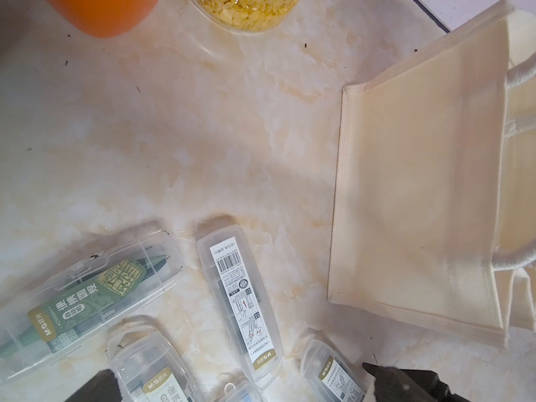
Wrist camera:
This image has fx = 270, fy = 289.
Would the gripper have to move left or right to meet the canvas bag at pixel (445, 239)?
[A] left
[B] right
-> [B]
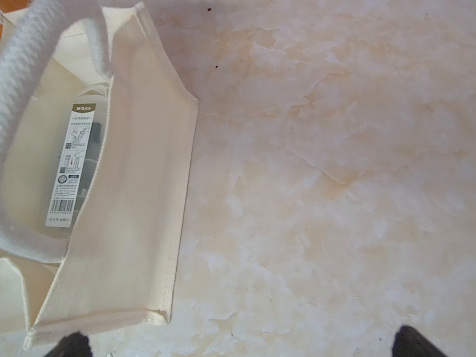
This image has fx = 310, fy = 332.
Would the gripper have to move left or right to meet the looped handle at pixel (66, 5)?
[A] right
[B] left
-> [B]
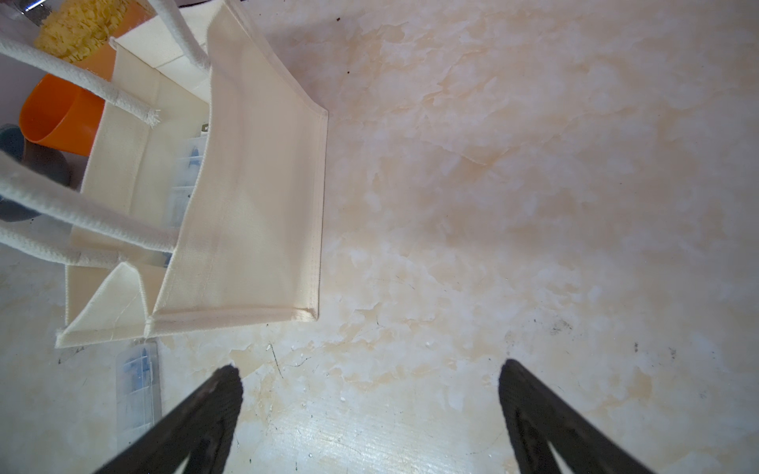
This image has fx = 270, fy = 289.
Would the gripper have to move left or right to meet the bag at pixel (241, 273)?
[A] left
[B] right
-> [A]
